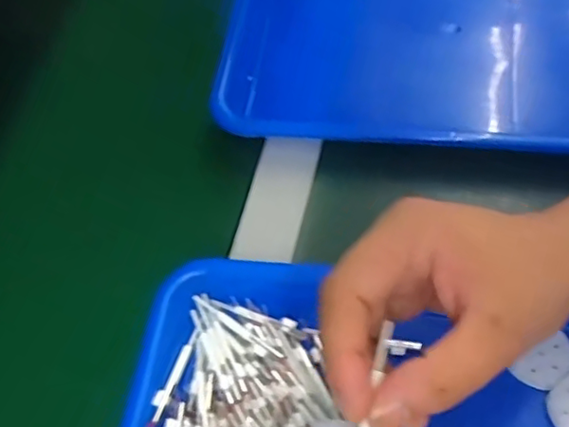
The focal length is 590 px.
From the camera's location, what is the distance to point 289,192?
437mm

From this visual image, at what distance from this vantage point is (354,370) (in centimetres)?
21.1

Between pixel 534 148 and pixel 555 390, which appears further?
pixel 534 148

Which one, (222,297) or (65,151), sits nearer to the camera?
(222,297)

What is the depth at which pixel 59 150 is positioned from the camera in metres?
0.768

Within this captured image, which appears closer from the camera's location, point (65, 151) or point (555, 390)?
point (555, 390)

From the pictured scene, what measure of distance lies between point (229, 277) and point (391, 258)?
15.6 centimetres

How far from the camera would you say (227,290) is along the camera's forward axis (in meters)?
0.360

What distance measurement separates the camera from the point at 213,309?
357 mm

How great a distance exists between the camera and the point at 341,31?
48.4 cm

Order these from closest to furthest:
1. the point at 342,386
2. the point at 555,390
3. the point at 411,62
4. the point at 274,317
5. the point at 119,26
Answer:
the point at 342,386
the point at 555,390
the point at 274,317
the point at 411,62
the point at 119,26

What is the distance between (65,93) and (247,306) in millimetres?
479

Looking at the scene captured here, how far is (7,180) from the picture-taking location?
0.774 meters

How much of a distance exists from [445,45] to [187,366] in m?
0.300

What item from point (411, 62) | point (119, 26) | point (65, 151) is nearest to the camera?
point (411, 62)

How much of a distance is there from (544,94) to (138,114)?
0.486 metres

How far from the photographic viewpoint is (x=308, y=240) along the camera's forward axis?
0.454 meters

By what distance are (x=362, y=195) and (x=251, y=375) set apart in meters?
0.163

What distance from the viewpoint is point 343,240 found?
45.4cm

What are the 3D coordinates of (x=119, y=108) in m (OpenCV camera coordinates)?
(-0.186, -0.119, 0.744)

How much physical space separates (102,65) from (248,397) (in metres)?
0.507

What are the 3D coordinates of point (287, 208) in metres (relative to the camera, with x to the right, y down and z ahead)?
(0.004, -0.003, 0.442)

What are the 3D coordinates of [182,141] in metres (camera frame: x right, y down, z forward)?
(-0.118, -0.084, 0.754)
